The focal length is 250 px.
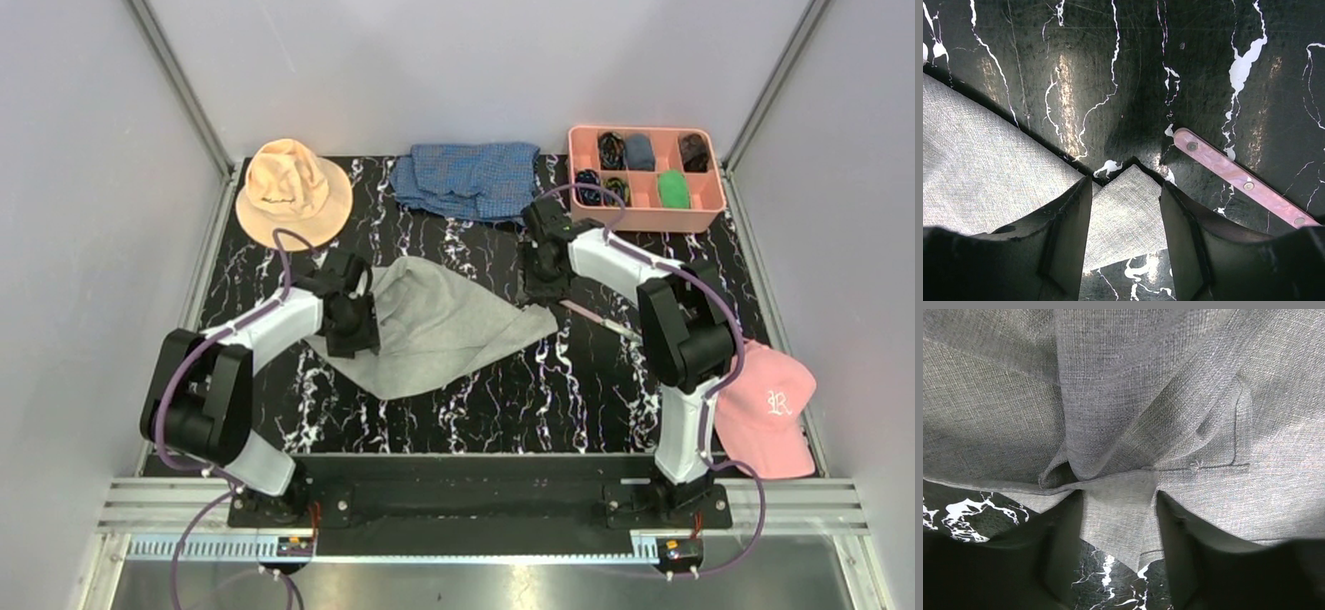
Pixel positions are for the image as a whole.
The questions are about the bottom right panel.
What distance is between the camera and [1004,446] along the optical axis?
0.140 metres

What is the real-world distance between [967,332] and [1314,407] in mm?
197

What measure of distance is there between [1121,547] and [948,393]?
13.9 centimetres

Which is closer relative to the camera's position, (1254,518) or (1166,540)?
(1166,540)

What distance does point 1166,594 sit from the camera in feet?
0.825

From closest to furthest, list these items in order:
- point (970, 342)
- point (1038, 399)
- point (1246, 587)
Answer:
point (1246, 587) < point (970, 342) < point (1038, 399)

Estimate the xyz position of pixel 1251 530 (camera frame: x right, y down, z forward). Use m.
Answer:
(0.110, 0.059, 0.211)

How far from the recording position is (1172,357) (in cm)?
9.6

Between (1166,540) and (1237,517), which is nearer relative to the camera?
(1166,540)

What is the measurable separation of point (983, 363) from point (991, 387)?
1.2 cm

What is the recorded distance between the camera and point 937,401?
0.123 m

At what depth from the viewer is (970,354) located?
0.364 feet

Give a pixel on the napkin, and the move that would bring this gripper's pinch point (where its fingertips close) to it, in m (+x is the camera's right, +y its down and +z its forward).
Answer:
(1142, 390), offset (0.009, -0.050, -0.045)

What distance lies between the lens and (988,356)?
0.111 m

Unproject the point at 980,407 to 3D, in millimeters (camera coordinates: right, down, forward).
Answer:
(-76, -29, 127)

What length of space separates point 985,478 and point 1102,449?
0.079 meters

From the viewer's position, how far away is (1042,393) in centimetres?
12.8

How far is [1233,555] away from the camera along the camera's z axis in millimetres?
49
